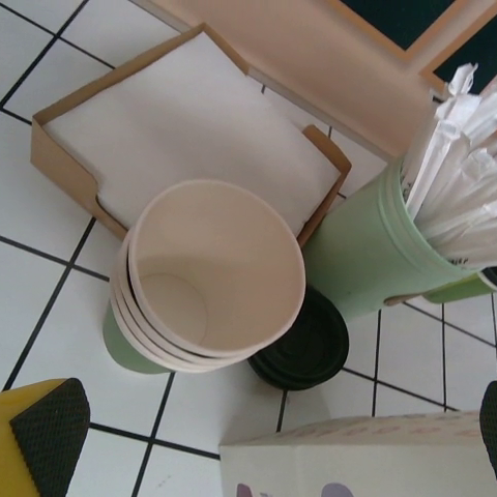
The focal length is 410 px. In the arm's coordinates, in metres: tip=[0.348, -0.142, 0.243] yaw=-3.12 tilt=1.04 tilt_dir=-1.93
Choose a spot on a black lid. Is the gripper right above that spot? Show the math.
Black lid: pixel (309, 354)
Going straight down, the gripper lands at: (96, 436)
Gap right in the image ≈ 0.154 m
Gap up in the image ≈ 0.067 m
Image right, in the arm's axes = (cos(yaw), sin(yaw)) = (cos(-3.12), sin(-3.12)) = (-1.000, -0.022)
Image up, in the arm's axes = (-sin(yaw), cos(yaw)) = (0.022, -1.000)
Move = gap right × image right + gap up × image up = 0.154 × (-1.000, -0.022) + 0.067 × (0.022, -1.000) = (-0.153, -0.070) m
Target = tip + move = (0.348, -0.142) + (-0.153, -0.070) = (0.195, -0.212) m
Distance to move = √((-0.153)² + (-0.070)²) = 0.168 m
Lined up (within 0.02 m)? 0.168 ≥ 0.02, so no
